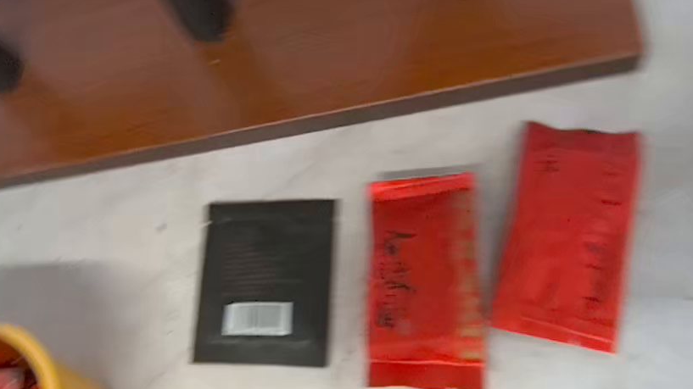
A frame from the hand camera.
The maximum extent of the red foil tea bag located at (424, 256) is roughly 102 millimetres.
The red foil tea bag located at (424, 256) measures 50 millimetres across.
